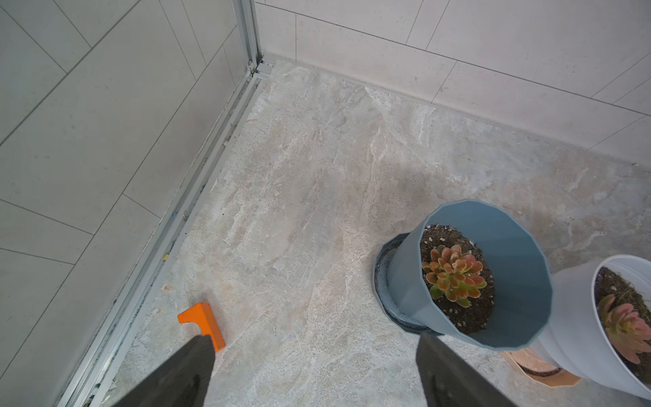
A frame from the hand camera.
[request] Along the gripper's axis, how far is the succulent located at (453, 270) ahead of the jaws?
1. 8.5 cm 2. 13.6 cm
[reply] 2
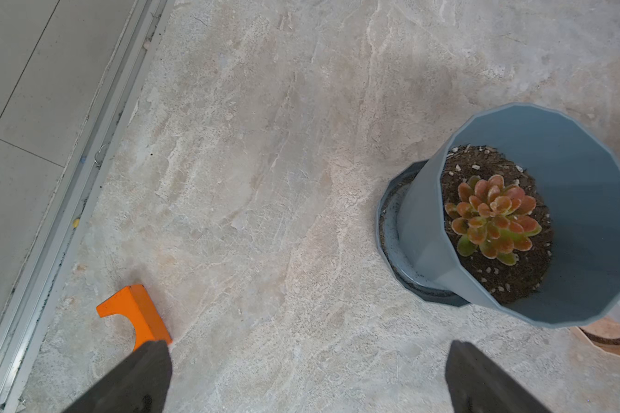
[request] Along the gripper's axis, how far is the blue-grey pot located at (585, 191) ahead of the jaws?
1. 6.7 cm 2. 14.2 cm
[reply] 2
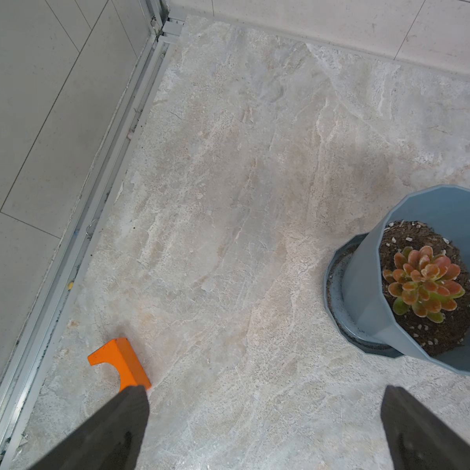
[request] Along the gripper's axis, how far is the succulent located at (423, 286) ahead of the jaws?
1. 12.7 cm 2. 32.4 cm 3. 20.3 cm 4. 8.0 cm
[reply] 1
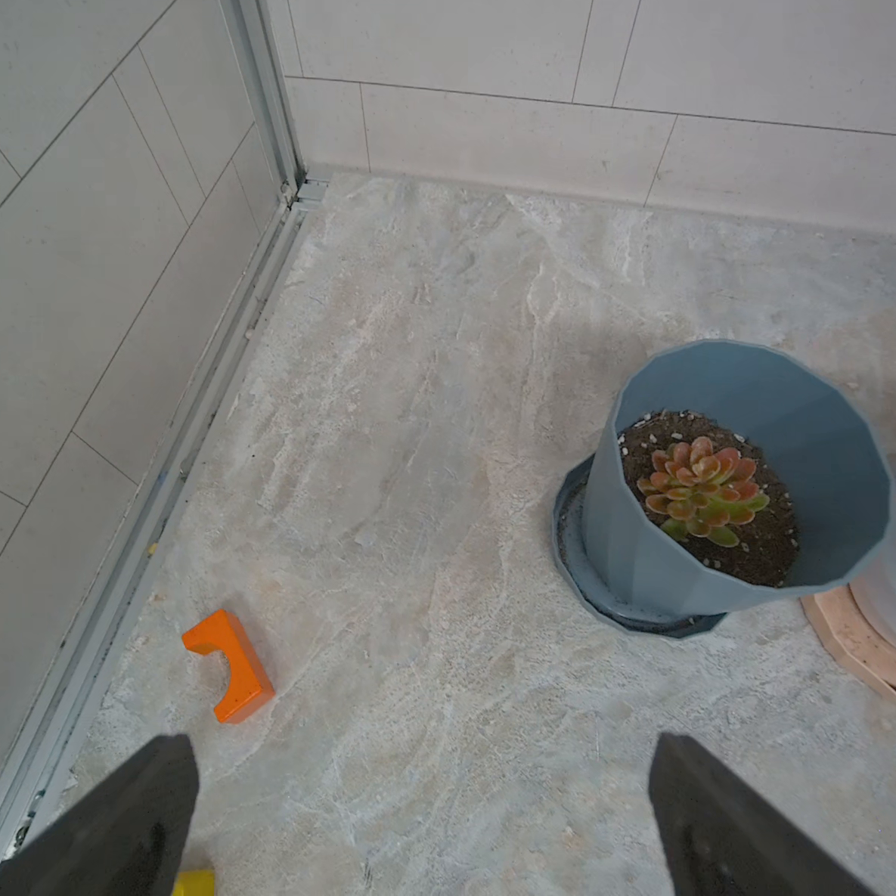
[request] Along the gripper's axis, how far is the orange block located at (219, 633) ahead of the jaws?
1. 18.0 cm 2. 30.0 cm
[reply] 1
